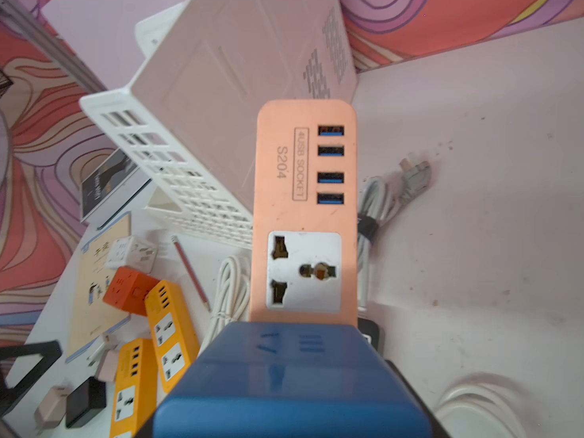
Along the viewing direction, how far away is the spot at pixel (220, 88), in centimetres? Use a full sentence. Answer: The distance from the camera to the spot at pixel (220, 88) is 22.4 cm.
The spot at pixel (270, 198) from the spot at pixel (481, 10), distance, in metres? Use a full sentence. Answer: The segment joining the spot at pixel (270, 198) and the spot at pixel (481, 10) has a length of 0.492 m.
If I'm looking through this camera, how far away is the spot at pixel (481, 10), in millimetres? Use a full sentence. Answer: The spot at pixel (481, 10) lies at roughly 406 mm from the camera.
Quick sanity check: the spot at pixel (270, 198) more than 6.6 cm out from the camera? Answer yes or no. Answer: Yes
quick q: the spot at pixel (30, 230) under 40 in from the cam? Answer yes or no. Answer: Yes
